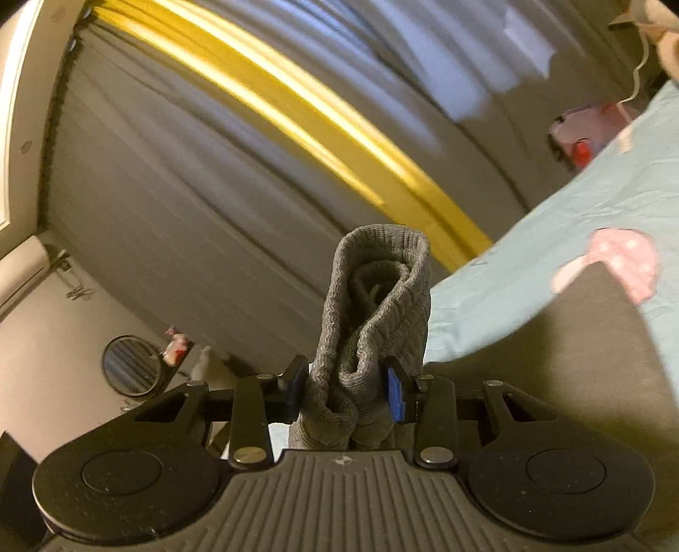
Between the spot at pixel (486, 426) and the spot at pixel (526, 287), the one more in the foreground is the spot at pixel (486, 426).
Between the spot at pixel (565, 205) and the spot at pixel (526, 465), the one more in the foreground is the spot at pixel (526, 465).
Between the spot at pixel (304, 384) and the spot at pixel (170, 72), the one more in the foreground is the spot at pixel (304, 384).
The scene depth at the spot at pixel (380, 143) is 972 mm.
The spot at pixel (304, 384) and the spot at pixel (380, 143) are 1011 mm apart.
